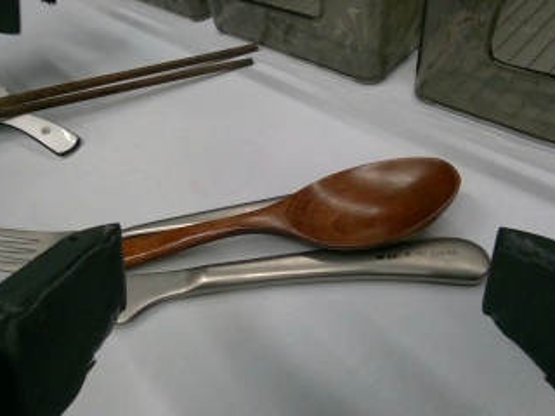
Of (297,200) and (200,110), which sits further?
(200,110)

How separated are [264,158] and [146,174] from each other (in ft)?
0.212

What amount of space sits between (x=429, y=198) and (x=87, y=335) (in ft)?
0.380

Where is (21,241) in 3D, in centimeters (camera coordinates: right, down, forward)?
(-12.3, 1.6, 17.6)

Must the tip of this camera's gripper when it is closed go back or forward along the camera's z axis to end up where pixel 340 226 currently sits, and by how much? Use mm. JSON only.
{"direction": "forward", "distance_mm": 29}

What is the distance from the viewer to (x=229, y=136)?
208 mm

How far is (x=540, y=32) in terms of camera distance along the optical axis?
218 mm

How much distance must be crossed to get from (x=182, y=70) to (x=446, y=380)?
0.231m

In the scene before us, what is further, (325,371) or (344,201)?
(344,201)

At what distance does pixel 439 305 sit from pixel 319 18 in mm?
160

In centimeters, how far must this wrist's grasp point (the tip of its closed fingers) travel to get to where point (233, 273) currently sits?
4.5

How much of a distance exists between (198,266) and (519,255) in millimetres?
117

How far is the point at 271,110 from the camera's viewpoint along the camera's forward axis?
216 millimetres

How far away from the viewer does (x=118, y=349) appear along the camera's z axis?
0.141 m

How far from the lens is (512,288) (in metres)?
0.075

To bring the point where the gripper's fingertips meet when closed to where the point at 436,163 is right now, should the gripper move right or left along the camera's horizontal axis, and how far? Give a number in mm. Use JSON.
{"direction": "right", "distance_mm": 54}

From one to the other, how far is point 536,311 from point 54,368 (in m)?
0.085

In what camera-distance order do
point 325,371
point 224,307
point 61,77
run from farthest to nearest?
1. point 61,77
2. point 224,307
3. point 325,371

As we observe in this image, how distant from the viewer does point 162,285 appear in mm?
149

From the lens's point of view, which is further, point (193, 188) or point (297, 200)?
point (193, 188)

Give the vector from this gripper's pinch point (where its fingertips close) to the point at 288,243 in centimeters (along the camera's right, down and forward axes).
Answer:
(0.0, 0.8, 4.4)

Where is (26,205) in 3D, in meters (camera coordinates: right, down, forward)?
(-0.139, -0.001, 0.202)

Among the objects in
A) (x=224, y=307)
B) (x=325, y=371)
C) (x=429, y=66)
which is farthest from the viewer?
(x=429, y=66)

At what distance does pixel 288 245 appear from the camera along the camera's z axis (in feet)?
0.511

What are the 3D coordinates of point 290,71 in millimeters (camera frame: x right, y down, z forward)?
(8, -85, 236)

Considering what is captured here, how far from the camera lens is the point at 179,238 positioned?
15.4 cm

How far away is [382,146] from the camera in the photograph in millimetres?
183
